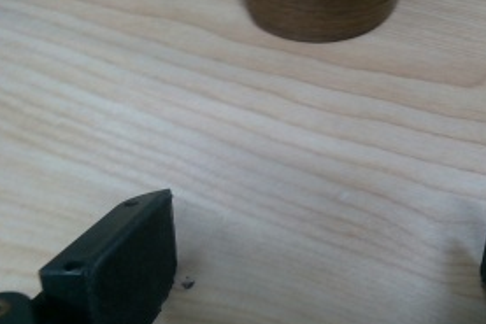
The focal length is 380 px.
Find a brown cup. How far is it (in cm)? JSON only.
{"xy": [318, 14], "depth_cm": 13.0}
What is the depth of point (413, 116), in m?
0.12
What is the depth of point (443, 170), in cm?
11.5
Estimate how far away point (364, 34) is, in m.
0.14
